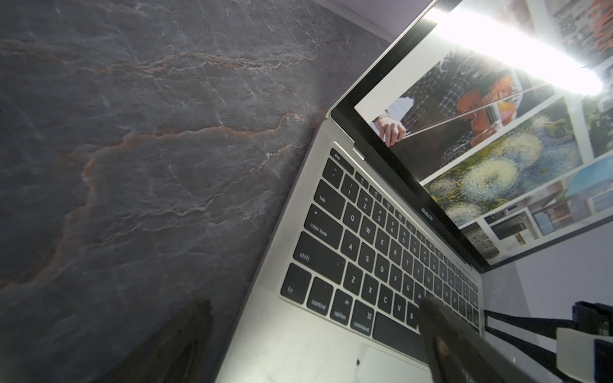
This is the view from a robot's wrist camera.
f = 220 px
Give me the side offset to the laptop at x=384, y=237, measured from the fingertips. right by 2.5 inches
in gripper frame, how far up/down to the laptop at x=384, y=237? down by 1.1 inches
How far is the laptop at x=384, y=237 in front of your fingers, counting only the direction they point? about 3.3 inches
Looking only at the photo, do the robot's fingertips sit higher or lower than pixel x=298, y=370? higher
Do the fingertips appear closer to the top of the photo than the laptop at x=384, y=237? no
